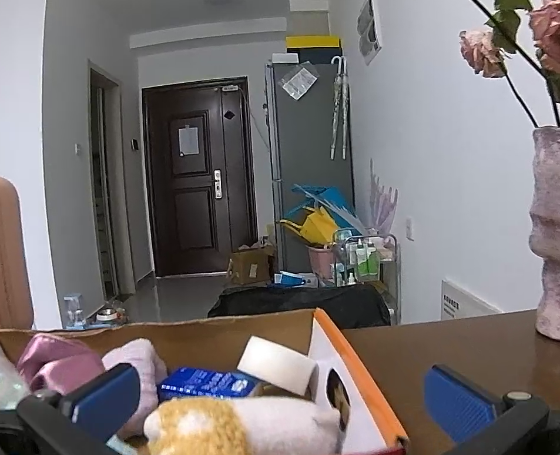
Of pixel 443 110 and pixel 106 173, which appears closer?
pixel 443 110

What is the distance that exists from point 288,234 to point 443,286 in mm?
1676

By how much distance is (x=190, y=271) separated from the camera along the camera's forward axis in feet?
15.609

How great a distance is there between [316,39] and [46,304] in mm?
2624

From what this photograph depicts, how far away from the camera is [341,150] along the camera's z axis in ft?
9.688

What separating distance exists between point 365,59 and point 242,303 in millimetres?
1679

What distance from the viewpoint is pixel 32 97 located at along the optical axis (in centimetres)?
239.8

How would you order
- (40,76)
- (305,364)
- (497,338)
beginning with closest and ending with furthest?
(305,364), (497,338), (40,76)

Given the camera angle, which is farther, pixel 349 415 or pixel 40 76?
pixel 40 76

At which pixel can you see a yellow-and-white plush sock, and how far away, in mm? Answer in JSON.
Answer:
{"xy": [224, 431], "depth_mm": 220}

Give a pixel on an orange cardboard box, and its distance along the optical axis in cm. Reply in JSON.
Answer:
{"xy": [386, 415], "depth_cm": 19.0}

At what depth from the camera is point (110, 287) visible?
3.549 meters

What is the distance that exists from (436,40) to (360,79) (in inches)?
47.48

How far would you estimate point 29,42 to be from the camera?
7.729ft

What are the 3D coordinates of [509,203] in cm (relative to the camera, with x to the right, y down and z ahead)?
(55.3, -6.8, 95.8)

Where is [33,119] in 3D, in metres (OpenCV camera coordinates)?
(-1.557, -0.718, 2.413)

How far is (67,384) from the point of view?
259mm

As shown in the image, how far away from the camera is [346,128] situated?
115.45 inches

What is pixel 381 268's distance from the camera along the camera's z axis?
1.947 m
